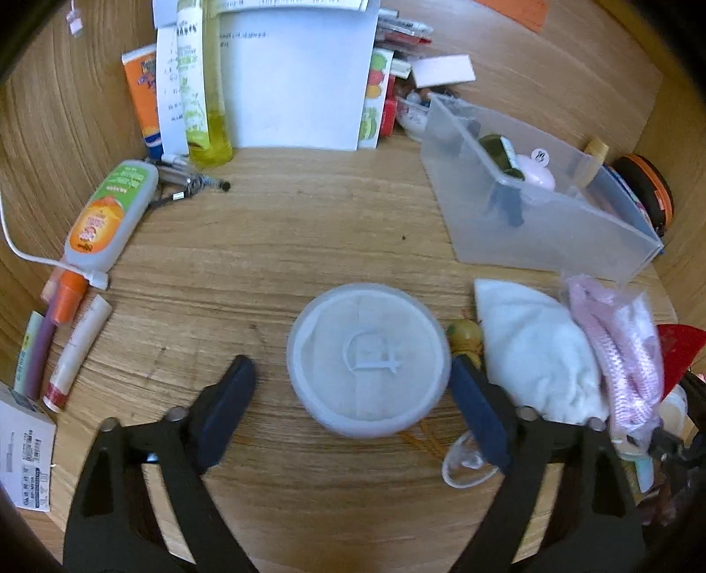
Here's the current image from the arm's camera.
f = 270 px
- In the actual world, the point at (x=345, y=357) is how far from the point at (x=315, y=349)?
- 1.2 cm
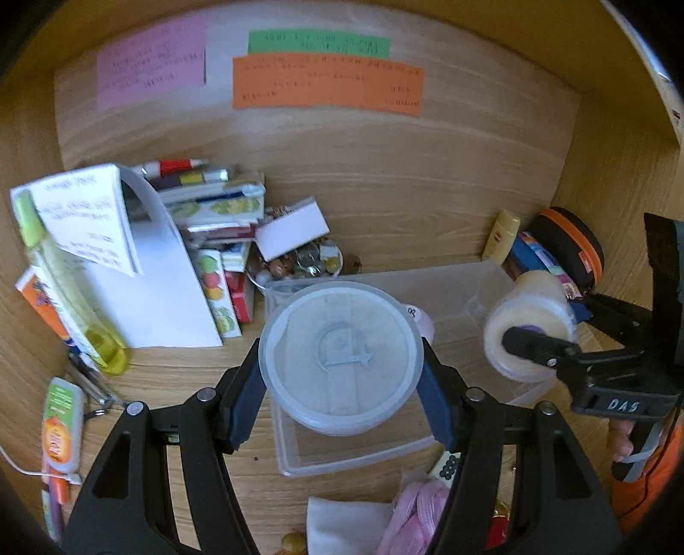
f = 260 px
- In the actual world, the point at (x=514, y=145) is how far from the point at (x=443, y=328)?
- 29.3 cm
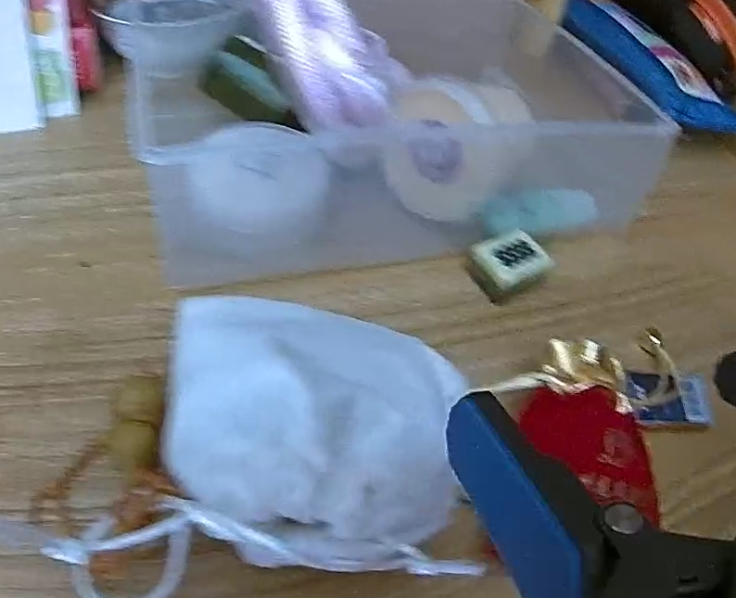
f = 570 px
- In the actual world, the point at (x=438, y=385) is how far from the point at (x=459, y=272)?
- 9.3 cm
